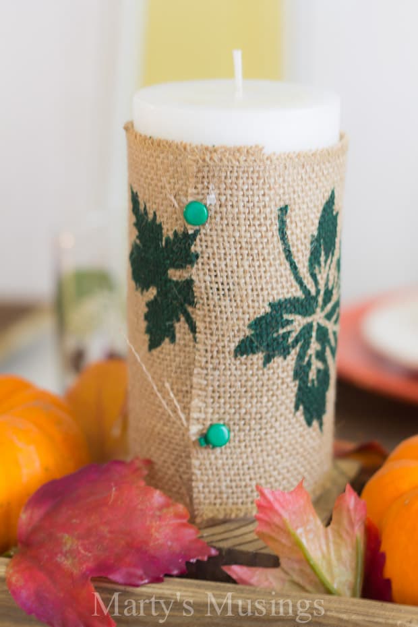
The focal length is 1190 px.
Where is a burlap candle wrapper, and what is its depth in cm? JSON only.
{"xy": [233, 317], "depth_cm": 42.6}
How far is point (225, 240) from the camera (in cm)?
42.0
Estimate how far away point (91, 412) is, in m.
0.521
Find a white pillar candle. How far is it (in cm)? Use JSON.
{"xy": [239, 114], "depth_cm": 41.0}
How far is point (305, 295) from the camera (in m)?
0.433
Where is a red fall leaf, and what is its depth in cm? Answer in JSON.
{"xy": [316, 547], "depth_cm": 40.0}
